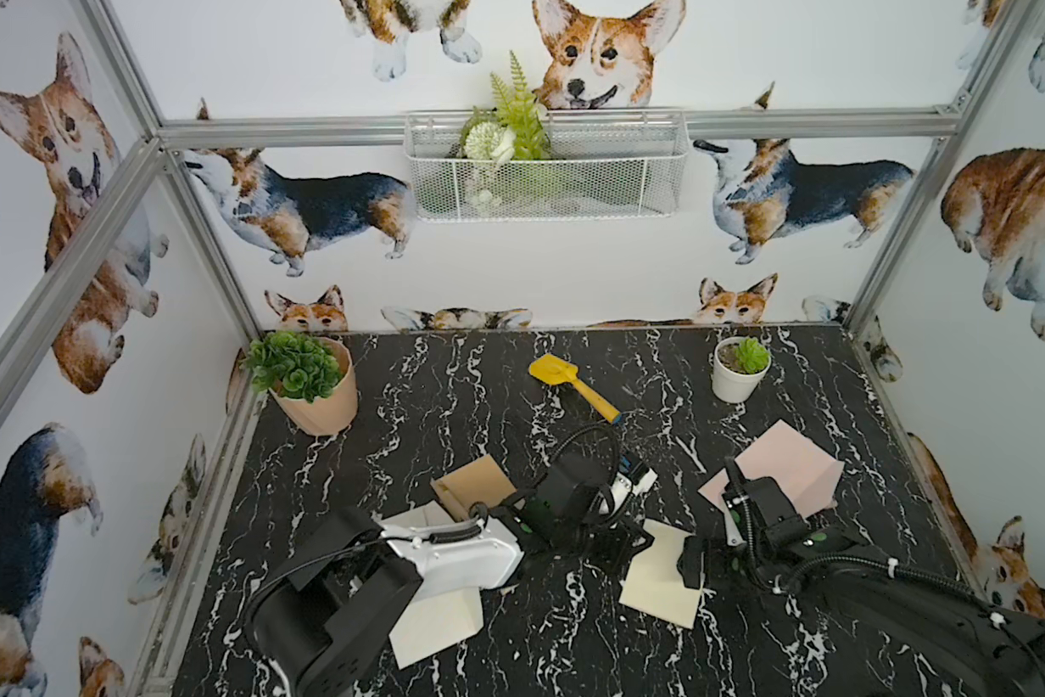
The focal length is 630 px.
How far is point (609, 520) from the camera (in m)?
0.751
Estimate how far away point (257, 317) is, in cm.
124.5
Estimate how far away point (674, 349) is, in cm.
121.8
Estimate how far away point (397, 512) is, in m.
0.990
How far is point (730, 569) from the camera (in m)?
0.791
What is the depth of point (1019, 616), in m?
0.485
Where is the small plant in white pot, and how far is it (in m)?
(740, 363), 1.060 m
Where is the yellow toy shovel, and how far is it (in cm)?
(552, 370), 115.6 cm
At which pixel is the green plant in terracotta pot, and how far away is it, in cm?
(313, 382), 96.2 cm
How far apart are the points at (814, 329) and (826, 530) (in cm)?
68.3
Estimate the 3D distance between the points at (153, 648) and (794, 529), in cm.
88.7
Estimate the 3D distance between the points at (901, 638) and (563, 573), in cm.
46.8
